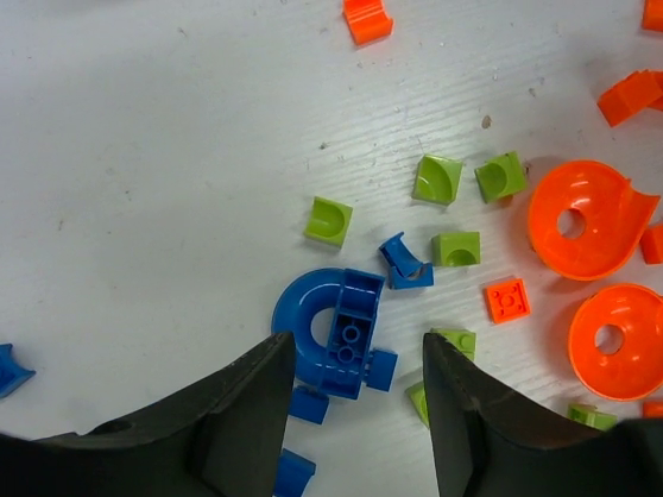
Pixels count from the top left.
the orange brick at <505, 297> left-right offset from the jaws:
Right by 0.06 meters
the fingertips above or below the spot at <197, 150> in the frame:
Below
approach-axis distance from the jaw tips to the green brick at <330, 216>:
0.06 meters
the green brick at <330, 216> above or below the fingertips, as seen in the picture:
Above
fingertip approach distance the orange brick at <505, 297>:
0.04 meters
